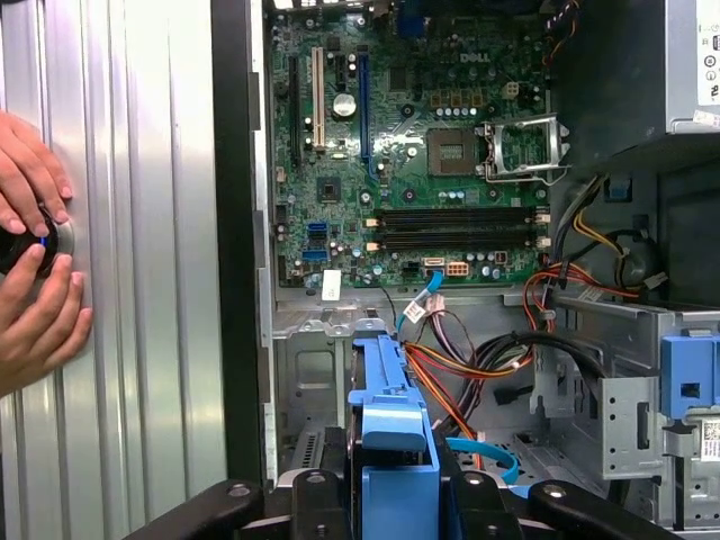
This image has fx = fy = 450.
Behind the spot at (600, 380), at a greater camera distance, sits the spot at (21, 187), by 10.3 centimeters.
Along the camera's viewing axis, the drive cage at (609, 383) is 25.8 centimeters out.
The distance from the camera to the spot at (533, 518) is 10.6 centimeters.
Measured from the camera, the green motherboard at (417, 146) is 39.7 centimeters away.
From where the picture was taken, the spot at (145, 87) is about 40.6 centimeters away.
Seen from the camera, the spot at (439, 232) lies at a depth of 39.5 centimeters.
